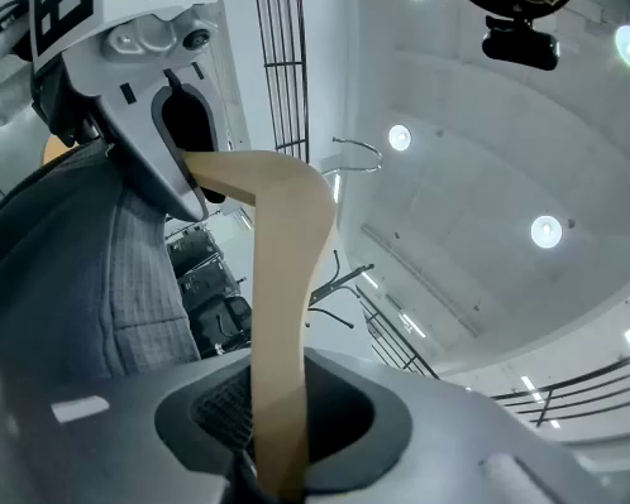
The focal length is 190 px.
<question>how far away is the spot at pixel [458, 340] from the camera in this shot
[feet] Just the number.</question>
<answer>15.9</answer>
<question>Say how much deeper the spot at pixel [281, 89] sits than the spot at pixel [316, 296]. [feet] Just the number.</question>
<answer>6.8</answer>
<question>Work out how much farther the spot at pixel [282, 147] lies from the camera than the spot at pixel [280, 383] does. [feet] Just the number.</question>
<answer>12.3</answer>
